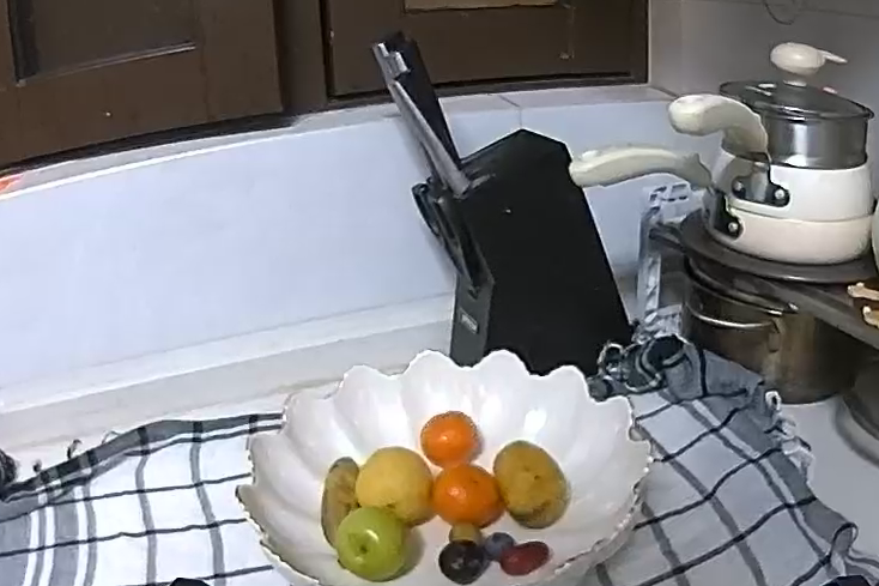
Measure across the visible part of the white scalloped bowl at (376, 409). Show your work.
Actual size ≈ 27.2 cm
Edge pixels: (238, 491), (640, 491)
Size in pixels = 640 - 238 = 402 px
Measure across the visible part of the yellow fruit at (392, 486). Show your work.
Actual size ≈ 5.3 cm
Edge pixels: (356, 486), (431, 486)
Size in pixels = 431 - 356 = 75 px
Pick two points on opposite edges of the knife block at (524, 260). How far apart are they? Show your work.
Actual size ≈ 13.3 cm
Edge pixels: (457, 283), (599, 236)
Size in pixels = √((599 - 457)² + (283 - 236)²) = 150 px
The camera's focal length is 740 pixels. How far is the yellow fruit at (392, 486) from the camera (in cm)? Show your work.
Distance from the camera = focal length · actual size / size in pixels = 740 · 5.3 / 75 = 52.3 cm
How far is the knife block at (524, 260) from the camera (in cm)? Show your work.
Distance from the camera = focal length · actual size / size in pixels = 740 · 13.3 / 150 = 65.6 cm
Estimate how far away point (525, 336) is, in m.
0.665
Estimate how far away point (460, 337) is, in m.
0.710
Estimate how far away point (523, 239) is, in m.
0.623
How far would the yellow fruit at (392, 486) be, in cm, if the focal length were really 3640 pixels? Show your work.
Distance from the camera = focal length · actual size / size in pixels = 3640 · 5.3 / 75 = 257.2 cm
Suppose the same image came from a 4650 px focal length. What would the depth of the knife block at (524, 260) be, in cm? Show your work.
Distance from the camera = focal length · actual size / size in pixels = 4650 · 13.3 / 150 = 412.3 cm
